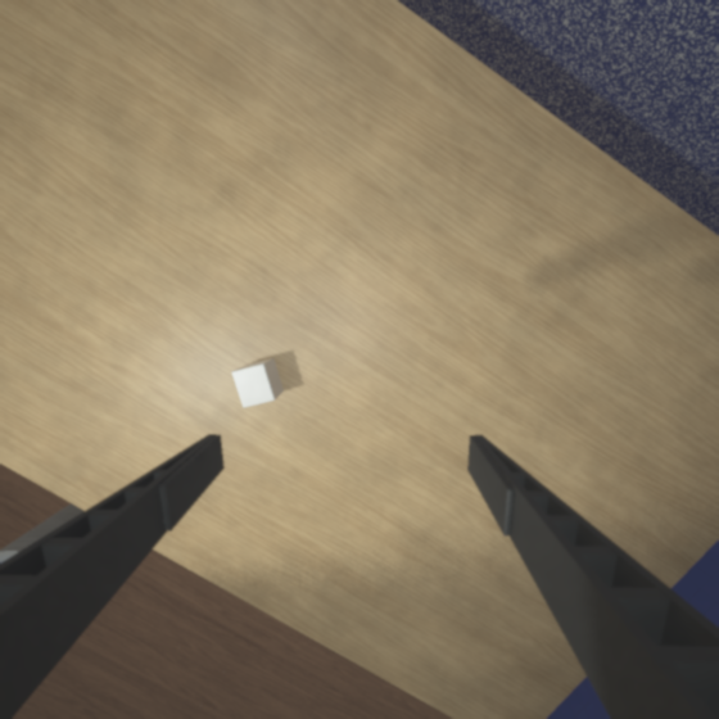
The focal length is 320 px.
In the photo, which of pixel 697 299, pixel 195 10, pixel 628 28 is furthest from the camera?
pixel 628 28

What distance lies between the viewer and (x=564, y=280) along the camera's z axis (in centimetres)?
30.9

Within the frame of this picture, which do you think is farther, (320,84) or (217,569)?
(217,569)

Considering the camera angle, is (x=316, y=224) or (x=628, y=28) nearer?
(x=316, y=224)

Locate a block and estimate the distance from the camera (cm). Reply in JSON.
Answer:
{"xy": [258, 383], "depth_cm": 29.9}

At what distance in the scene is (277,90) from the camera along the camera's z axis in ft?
0.949

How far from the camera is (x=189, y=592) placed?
43.45 inches

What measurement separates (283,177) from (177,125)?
0.108 m

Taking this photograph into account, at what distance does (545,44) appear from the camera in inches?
15.55

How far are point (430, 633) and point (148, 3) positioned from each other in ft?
2.314

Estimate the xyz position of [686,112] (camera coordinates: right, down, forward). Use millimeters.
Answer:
(382, -289, 371)

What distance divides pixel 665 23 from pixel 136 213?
21.74 inches

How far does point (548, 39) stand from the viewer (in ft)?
1.270

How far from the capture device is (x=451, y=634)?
1.245ft

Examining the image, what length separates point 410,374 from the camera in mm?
329

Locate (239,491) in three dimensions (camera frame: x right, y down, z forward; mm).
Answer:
(-135, 148, 356)

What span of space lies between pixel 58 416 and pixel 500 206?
20.04 inches

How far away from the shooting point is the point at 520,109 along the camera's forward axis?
11.27 inches
